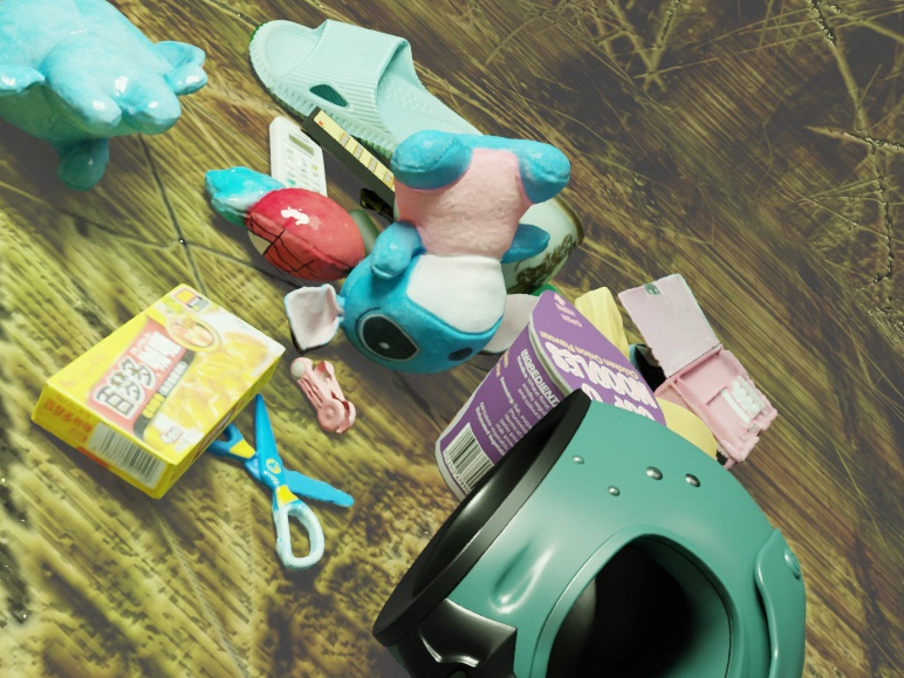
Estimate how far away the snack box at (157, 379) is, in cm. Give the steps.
Edge pixels: (226, 310), (90, 459)
Real span: about 10.8 cm
Span in the image = sqrt((226 - 90)^2 + (459 - 310)^2) = 202 px
Focal length: about 1070 px
Depth = focal length * real span / span in the image = 1070 * 10.8 / 202 = 57.2 cm
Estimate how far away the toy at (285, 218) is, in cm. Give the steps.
Edge pixels: (205, 174), (365, 255)
Real span: about 13.0 cm
Span in the image = sqrt((365 - 205)^2 + (255 - 174)^2) = 179 px
Depth = focal length * real span / span in the image = 1070 * 13.0 / 179 = 77.7 cm
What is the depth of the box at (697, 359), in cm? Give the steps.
Edge pixels: (626, 289), (745, 459)
Real span: about 19.2 cm
Span in the image = sqrt((745 - 626)^2 + (459 - 289)^2) = 208 px
Depth = focal length * real span / span in the image = 1070 * 19.2 / 208 = 98.8 cm
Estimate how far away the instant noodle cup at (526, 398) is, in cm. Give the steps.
Edge pixels: (438, 469), (651, 389)
Real span: about 15.6 cm
Span in the image = sqrt((651 - 438)^2 + (469 - 389)^2) = 228 px
Depth = focal length * real span / span in the image = 1070 * 15.6 / 228 = 73.2 cm
